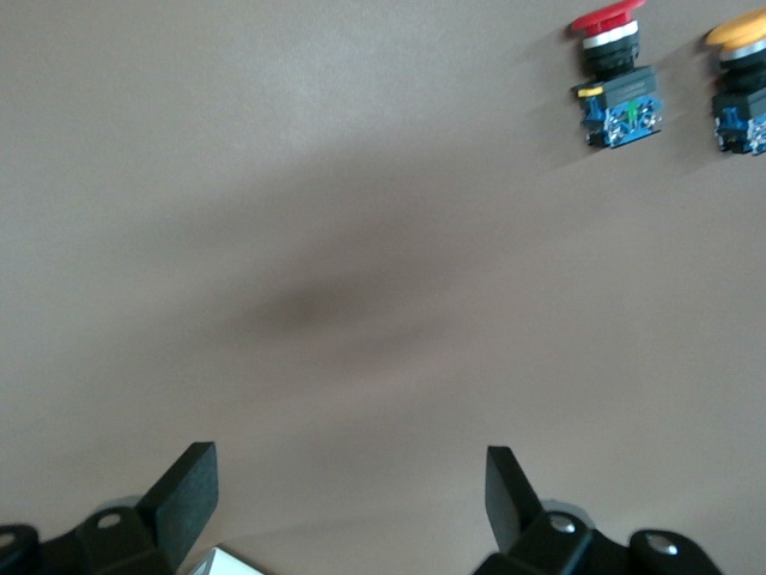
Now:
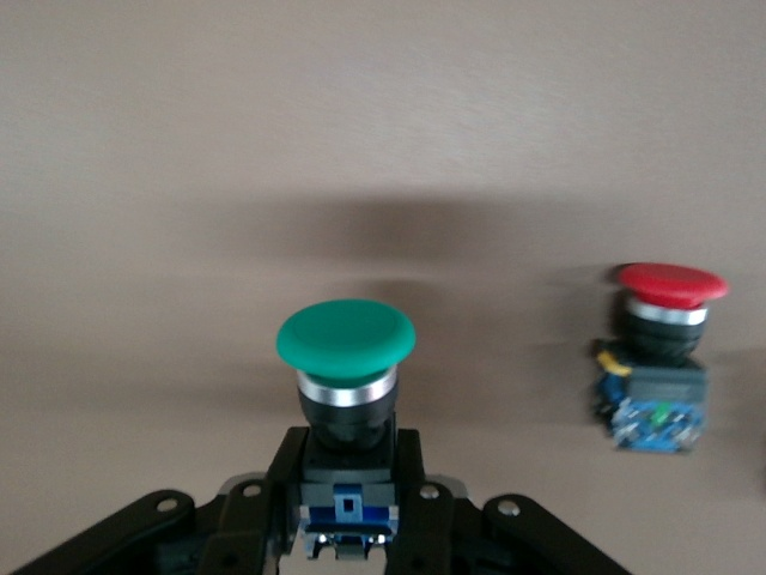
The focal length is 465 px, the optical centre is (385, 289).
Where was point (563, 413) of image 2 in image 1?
[568, 154]
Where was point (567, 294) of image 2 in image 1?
[540, 61]
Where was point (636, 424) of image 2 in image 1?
[620, 126]
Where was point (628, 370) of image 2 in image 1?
[601, 88]
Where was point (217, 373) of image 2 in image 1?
[313, 234]
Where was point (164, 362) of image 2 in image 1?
[271, 243]
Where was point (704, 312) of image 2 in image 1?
[635, 22]
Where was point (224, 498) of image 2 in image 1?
on the gripper
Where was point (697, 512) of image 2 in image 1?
[681, 188]
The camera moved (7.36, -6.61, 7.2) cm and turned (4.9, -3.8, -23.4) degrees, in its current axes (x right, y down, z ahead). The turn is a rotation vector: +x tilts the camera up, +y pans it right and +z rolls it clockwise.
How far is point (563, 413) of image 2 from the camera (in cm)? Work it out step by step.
In image 1: (568, 154)
Lens distortion: small
Corrected for the turn = (568, 154) rotated by (-4.9, 3.8, 23.4) degrees = (633, 282)
Disparity in y = 282 - 413 = -131 px
Pixels from centre = 282 - 289 = -7 px
Depth = (focal length * move down - pixels from centre * move ahead) / disparity = (465 * (-6.61) - (-7) * 7.2) / (-131) = (-3073.65 - (-50.4)) / (-131) = -3023.25 / (-131) = 23.1 cm
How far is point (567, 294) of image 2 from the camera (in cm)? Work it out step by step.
In image 1: (540, 61)
Lens distortion: small
Corrected for the turn = (540, 61) rotated by (-4.9, 3.8, 23.4) degrees = (640, 186)
Disparity in y = 186 - 294 = -108 px
Pixels from centre = 186 - 289 = -103 px
Depth = (focal length * move down - pixels from centre * move ahead) / disparity = (465 * (-6.61) - (-103) * 7.2) / (-108) = (-3073.65 - (-741.6)) / (-108) = -2332.05 / (-108) = 21.6 cm
